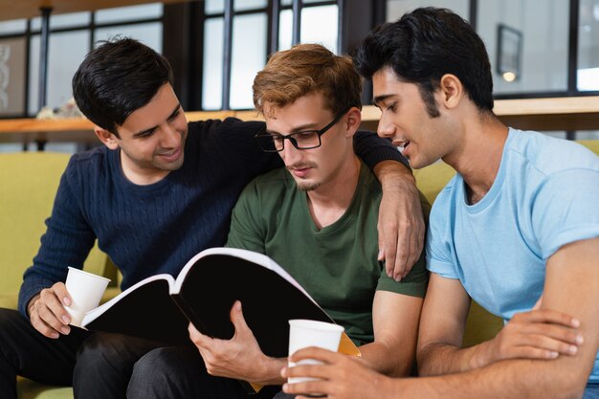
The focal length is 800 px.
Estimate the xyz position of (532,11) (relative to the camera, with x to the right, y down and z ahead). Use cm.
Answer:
(111, -90, 381)

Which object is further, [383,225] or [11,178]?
[11,178]

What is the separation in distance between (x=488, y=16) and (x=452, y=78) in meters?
2.66

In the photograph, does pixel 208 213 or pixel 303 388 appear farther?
pixel 208 213

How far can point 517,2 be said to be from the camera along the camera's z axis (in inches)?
152

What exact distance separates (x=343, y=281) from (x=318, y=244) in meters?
0.09

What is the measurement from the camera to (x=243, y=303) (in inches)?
50.6

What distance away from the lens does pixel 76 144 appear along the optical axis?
4758 mm

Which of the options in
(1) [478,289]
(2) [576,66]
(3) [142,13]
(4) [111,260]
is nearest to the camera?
(1) [478,289]

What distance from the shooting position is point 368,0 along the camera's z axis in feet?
13.0

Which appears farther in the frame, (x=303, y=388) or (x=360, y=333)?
(x=360, y=333)

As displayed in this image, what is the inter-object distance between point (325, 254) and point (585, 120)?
3.01 ft

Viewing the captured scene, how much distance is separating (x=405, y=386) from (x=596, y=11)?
283cm

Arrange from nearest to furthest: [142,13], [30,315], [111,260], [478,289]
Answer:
[478,289] → [30,315] → [111,260] → [142,13]

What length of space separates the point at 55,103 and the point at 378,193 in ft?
12.4

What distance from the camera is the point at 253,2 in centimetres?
454

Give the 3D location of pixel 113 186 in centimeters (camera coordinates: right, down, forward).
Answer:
(-44, -3, 191)

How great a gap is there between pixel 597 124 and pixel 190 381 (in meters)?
1.34

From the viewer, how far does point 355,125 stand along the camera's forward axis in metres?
1.70

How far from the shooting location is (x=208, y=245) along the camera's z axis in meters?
1.85

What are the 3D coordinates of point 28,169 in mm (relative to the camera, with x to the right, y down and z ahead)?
(-824, -90, 2436)

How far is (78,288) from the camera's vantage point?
1.54 metres

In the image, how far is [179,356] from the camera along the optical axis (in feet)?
4.92
